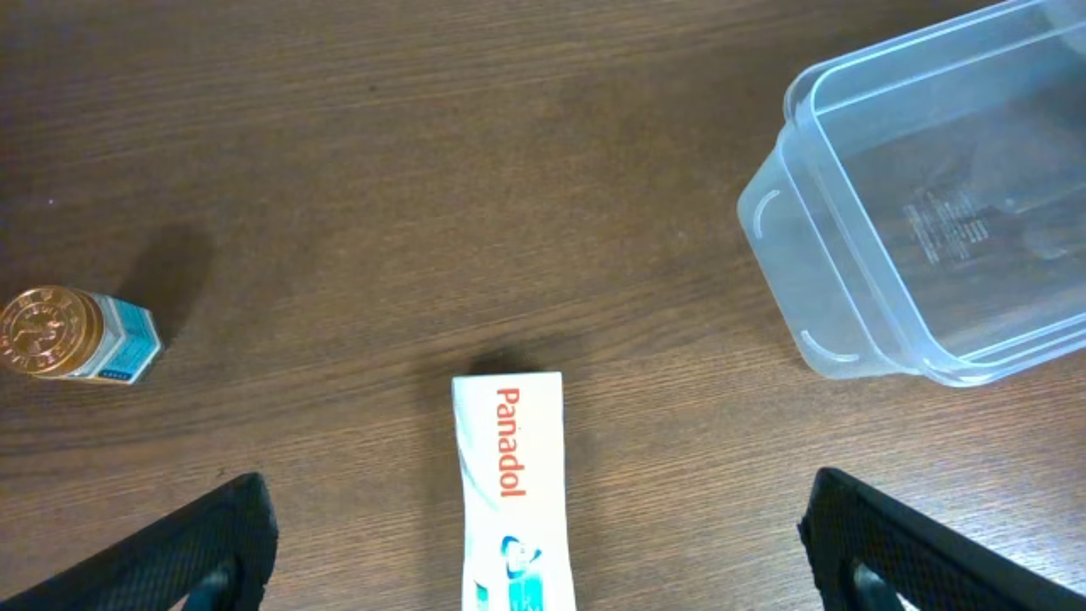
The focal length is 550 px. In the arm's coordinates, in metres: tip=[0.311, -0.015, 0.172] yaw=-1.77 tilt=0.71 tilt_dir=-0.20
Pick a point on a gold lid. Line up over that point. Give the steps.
Gold lid: pixel (51, 319)
Going straight down, the gripper lands at: (543, 472)
Offset right in the picture ≈ -0.209 m
Offset up in the picture ≈ 0.061 m
Picture right, in the arm's axes = (cos(yaw), sin(yaw)) = (cos(-1.77), sin(-1.77)) = (-0.198, -0.980)
Picture up, in the arm's axes = (-sin(yaw), cos(yaw)) = (0.980, -0.198)
Move = offset right × picture right + offset up × picture up = -0.209 × (-0.198, -0.980) + 0.061 × (0.980, -0.198) = (0.101, 0.193) m
Goal = tip + move = (0.311, -0.015) + (0.101, 0.193) = (0.412, 0.178) m
Length of the move = √(0.101² + 0.193²) = 0.218 m
Lined up already (within 0.02 m)? 0.218 ≥ 0.02, so no
